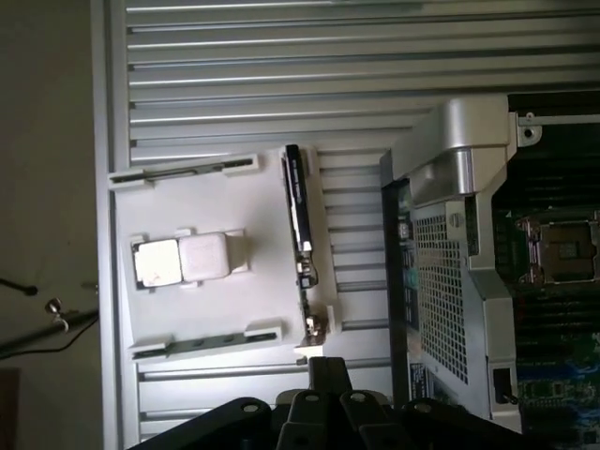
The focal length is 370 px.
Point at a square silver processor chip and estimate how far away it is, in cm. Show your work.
Pixel: (157, 262)
Edge pixels: (135, 266), (180, 261)
Size in pixels = √((180 - 135)² + (266 - 261)²) = 45 px
Actual size ≈ 4.4 cm
Depth = focal length × actual size / size in pixels = 370 × 4.4 / 45 = 36.2 cm
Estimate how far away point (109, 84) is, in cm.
38.3
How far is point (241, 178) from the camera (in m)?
0.372
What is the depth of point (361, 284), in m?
0.379
